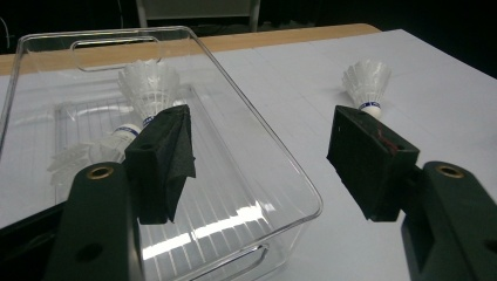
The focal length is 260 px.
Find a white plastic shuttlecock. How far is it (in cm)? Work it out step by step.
Location: (366, 75)
Endpoints: (343, 81), (384, 91)
Size in pixels = sqrt((384 - 343)^2 + (91 - 81)^2) = 42 px
Real size ≈ 5.3 cm
Depth = focal length * real size / size in pixels = 260 * 5.3 / 42 = 32.8 cm
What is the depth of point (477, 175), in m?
0.286
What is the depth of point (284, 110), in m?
0.327
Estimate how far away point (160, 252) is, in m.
0.185
